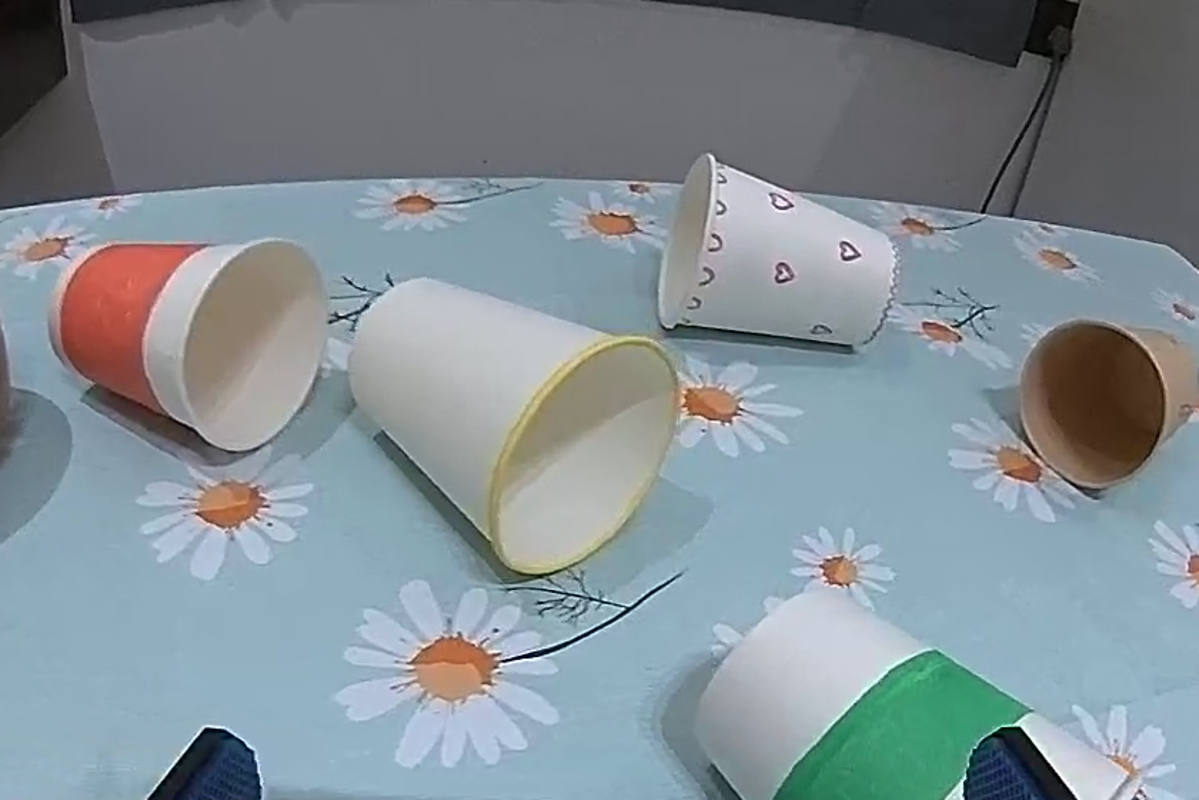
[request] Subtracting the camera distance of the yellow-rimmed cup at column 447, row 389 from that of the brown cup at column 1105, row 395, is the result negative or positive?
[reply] Positive
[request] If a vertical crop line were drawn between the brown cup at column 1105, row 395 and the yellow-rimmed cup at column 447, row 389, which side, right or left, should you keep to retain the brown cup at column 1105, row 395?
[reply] Right
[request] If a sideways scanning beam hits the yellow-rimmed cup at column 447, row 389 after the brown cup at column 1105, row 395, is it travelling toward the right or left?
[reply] Left
